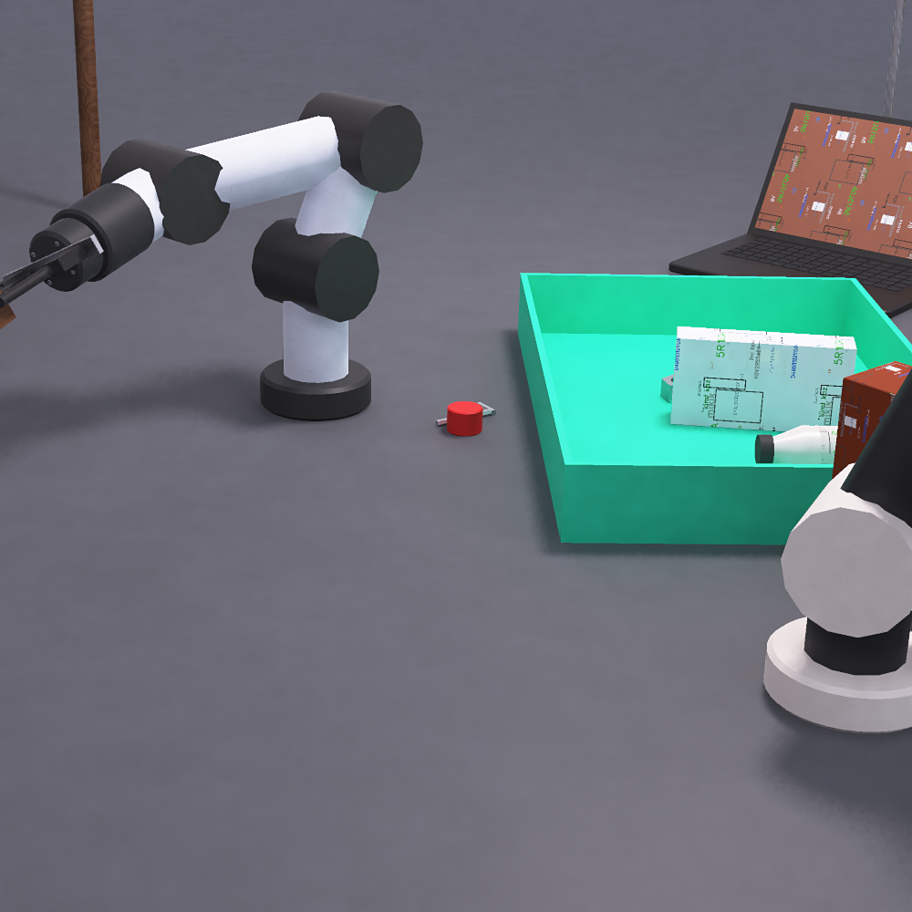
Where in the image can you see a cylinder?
[464,419]

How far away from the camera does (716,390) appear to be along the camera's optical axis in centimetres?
184.7

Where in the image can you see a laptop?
[829,208]

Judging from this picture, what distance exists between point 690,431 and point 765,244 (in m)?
0.737

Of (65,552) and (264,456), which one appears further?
(264,456)

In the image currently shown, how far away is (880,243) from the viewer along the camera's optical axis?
2.455 m

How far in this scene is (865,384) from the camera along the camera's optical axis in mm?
1434

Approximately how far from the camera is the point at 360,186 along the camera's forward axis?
1822 millimetres

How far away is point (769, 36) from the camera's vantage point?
4387 millimetres

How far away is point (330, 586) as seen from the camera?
1.499 meters

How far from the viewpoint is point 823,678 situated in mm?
1301

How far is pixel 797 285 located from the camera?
2130mm

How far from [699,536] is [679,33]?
302.6 centimetres

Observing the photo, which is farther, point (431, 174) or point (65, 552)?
point (431, 174)

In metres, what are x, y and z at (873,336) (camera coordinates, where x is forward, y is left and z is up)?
(2.027, -0.472, 0.136)

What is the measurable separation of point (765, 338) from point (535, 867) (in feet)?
2.758

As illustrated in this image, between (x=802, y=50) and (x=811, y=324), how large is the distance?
222.2 cm

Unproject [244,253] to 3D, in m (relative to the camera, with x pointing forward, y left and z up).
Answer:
(2.444, 0.288, 0.275)

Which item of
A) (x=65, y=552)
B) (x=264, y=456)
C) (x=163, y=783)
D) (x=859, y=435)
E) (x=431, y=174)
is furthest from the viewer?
(x=431, y=174)
